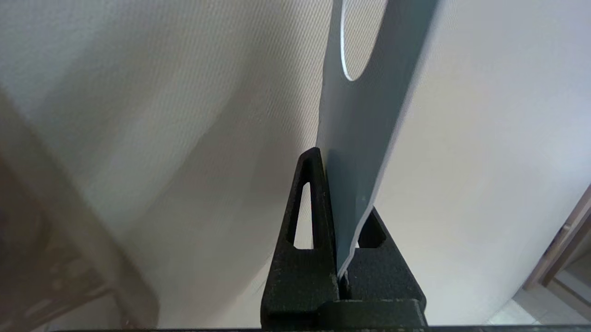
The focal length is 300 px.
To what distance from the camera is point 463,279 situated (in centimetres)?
49.0

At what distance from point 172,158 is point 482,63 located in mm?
232

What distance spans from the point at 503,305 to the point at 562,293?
179 millimetres

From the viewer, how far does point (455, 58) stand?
20.9cm

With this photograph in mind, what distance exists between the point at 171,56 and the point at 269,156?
69 millimetres

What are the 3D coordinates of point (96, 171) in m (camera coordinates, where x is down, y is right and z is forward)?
(0.001, -0.082, 0.124)

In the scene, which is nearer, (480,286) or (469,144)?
(469,144)

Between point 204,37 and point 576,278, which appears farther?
point 576,278

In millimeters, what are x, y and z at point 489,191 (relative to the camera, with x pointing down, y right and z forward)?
(28, 236, 362)

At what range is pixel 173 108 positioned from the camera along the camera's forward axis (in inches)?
5.03

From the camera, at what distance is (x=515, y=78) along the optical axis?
267 mm

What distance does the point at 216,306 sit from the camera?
201mm

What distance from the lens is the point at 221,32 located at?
12.4 cm

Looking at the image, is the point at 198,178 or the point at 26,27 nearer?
the point at 26,27

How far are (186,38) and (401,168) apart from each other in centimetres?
18.1

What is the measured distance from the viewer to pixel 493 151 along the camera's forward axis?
314 millimetres

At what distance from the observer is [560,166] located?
0.48 meters
